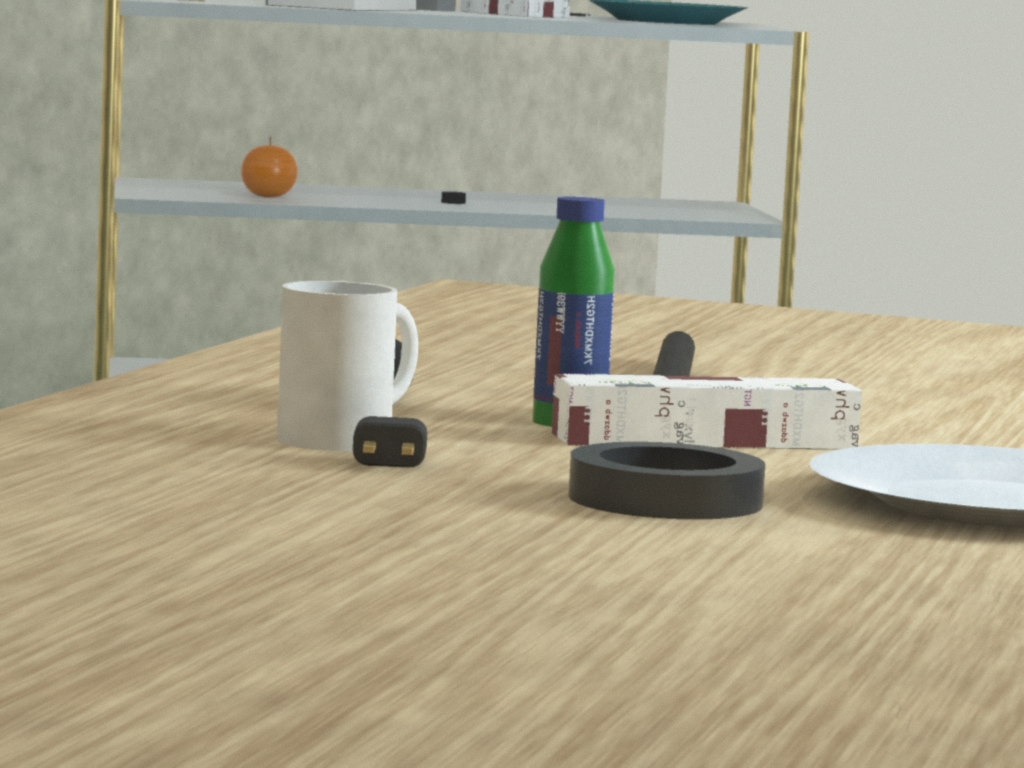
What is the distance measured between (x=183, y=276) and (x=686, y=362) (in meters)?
4.212

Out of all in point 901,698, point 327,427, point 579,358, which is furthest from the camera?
point 579,358

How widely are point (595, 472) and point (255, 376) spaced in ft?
1.598

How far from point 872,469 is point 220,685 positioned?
63.1cm

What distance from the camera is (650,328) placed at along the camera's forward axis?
2.458 meters

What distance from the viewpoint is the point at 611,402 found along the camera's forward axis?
1.865 m

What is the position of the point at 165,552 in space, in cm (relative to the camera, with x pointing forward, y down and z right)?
(149.0, 8.2, -16.9)

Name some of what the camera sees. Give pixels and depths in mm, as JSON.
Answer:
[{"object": "charger", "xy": [390, 441], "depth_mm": 1757}, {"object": "mug", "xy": [339, 360], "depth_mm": 1797}]

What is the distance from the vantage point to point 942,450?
1.821 metres

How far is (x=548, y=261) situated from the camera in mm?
1928

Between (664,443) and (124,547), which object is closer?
(124,547)

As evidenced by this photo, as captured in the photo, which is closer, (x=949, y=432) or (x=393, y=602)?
(x=393, y=602)

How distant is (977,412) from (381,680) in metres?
0.915

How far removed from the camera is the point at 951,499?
1721 millimetres

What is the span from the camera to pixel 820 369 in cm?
226.4

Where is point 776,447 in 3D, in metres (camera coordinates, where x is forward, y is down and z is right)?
(1.891, 0.039, 0.163)

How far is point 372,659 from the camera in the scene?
129.2cm

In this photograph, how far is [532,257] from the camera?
7135 millimetres
